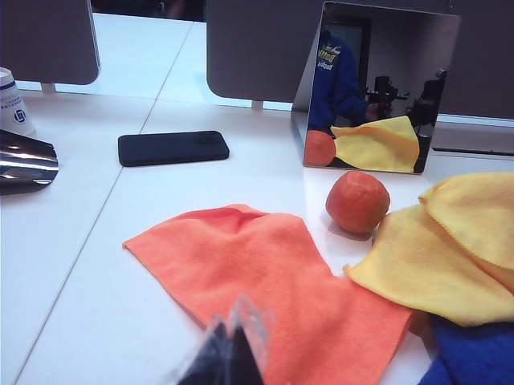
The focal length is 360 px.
The orange cloth near (338,333) lies ahead of the gripper tips, along the gripper axis, by 0.156 m.
Measured from the camera, the orange fruit near (357,200) is 0.408 m away.
The lateral offset of the orange fruit near (357,200) from the gripper fingertips is 0.111 m to the right.
Relative to the gripper, the orange cloth near (338,333) is on the right.
